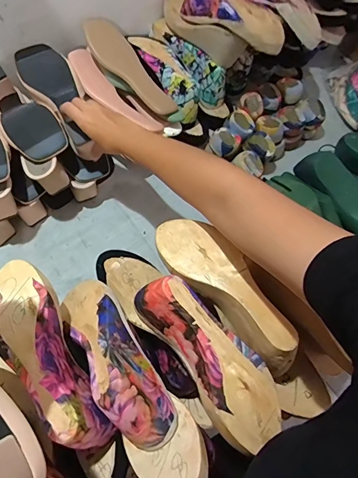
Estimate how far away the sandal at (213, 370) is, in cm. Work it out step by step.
Opposite edges: (158, 278), (269, 440)
Physical size ≈ 22.5 cm
Apparent size = √((269 - 158)² + (440 - 278)²) = 196 px
Focal length ≈ 360 px
Distance = focal length × physical size / apparent size = 360 × 22.5 / 196 = 41.3 cm
